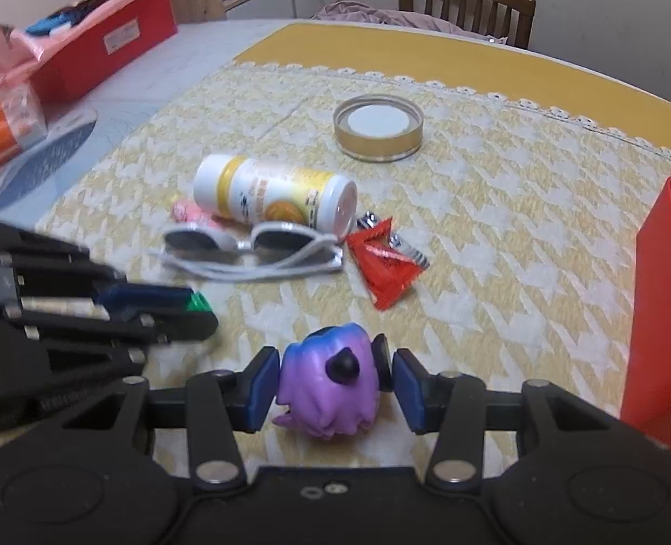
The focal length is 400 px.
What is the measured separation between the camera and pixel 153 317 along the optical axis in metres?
0.17

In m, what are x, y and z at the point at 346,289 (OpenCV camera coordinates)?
(0.006, 0.010, 0.241)

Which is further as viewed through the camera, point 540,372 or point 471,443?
point 540,372

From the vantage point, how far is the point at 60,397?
104 millimetres

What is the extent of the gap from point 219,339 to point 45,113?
583 mm

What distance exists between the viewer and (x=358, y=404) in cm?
13.4

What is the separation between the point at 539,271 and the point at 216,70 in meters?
0.46

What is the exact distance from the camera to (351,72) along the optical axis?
427mm

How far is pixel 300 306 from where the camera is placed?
236 millimetres

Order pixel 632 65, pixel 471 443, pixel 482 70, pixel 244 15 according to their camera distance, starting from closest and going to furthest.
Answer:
pixel 471 443 < pixel 482 70 < pixel 244 15 < pixel 632 65

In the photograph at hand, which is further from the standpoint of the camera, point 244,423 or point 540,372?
point 540,372

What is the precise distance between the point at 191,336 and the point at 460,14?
1.17m

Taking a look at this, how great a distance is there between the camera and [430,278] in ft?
0.79

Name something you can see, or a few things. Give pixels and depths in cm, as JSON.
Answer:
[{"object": "red tin box", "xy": [654, 326], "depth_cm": 16.9}]

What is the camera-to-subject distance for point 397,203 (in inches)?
11.18

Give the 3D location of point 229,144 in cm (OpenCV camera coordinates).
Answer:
(-9.8, -11.8, 35.1)

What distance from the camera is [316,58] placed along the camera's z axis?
18.32 inches

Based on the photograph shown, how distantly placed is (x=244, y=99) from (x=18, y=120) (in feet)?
1.10
